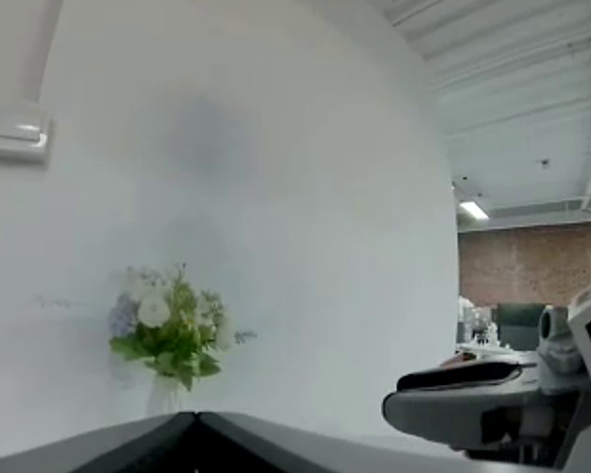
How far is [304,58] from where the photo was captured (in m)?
0.87

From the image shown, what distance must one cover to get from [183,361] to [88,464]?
316mm

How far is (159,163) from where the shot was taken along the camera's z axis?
0.48 m

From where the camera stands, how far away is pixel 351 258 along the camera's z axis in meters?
0.88

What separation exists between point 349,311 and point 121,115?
759 mm

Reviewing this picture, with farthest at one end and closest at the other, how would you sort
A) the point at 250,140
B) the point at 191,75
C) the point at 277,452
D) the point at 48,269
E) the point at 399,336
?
the point at 399,336, the point at 250,140, the point at 191,75, the point at 48,269, the point at 277,452

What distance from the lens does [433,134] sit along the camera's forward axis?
1.70 m

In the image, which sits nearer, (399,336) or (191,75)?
(191,75)

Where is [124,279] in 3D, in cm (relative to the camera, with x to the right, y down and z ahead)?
(-27.5, 6.7, 40.8)

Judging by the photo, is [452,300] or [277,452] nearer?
[277,452]

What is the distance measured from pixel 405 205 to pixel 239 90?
821mm

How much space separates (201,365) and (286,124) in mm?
626

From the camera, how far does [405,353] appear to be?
1.11 m

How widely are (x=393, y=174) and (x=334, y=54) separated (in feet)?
1.61

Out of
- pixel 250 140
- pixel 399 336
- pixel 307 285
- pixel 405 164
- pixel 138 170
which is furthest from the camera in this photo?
pixel 405 164

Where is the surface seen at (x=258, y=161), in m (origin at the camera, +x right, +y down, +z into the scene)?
(-0.079, -0.174, 0.661)

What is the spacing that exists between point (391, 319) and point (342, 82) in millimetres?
834

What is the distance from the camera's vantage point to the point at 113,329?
29.6 centimetres

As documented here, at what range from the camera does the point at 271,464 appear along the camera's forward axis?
0.211 feet

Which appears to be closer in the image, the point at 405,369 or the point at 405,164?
the point at 405,369

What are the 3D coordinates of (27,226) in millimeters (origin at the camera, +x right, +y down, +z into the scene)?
(-388, -30, 305)

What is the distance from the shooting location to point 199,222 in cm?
52.8

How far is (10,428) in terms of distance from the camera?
0.741 feet
